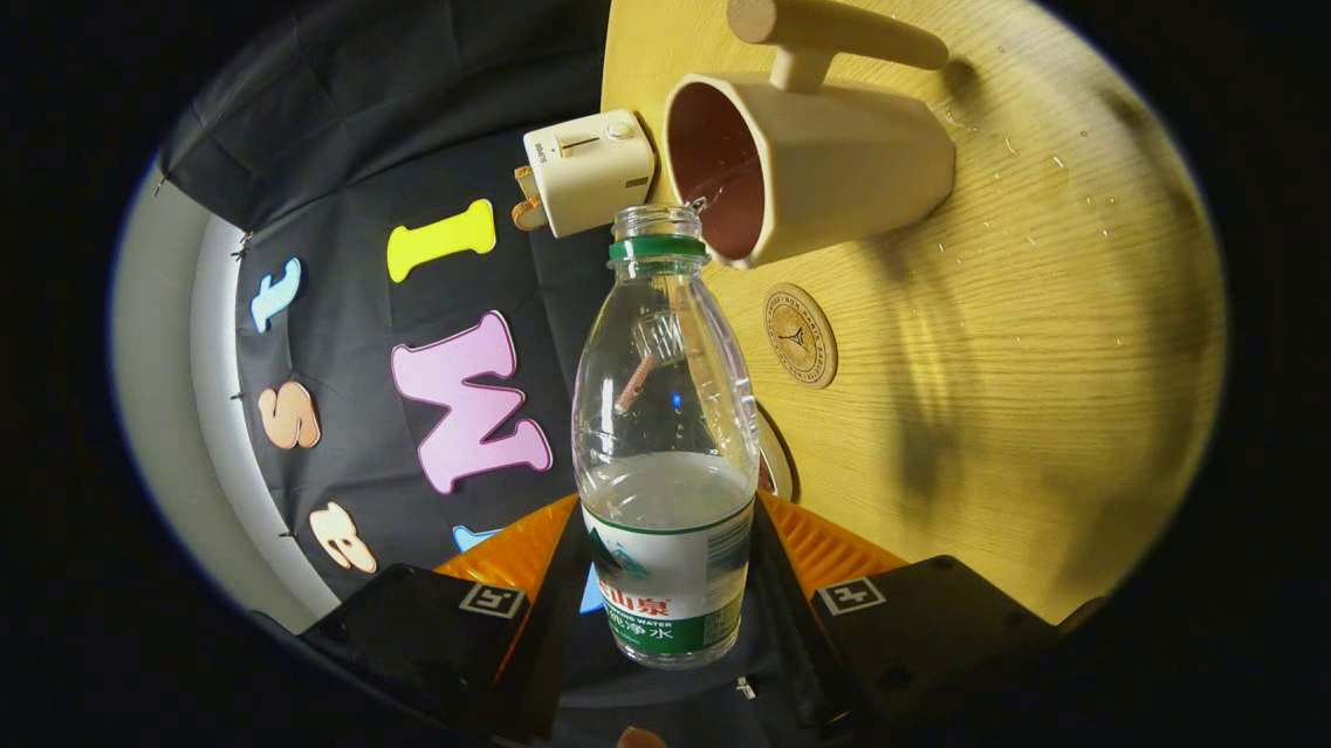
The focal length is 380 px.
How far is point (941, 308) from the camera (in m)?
0.163
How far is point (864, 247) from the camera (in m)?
0.204
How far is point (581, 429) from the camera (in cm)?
10.7
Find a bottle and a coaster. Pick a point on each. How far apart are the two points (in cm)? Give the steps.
Bottle: pixel (661, 404), depth ≈ 10.1 cm
Coaster: pixel (797, 324), depth ≈ 29.7 cm
Offset in the image plane ≈ 10.6 cm
Depth offset = 29.7 - 10.1 = 19.6 cm
Total distance = √(offset in the image plane² + depth offset²) = √(10.6² + 19.6²) = 22.3 cm
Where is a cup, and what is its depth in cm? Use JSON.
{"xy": [812, 158], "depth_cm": 9.2}
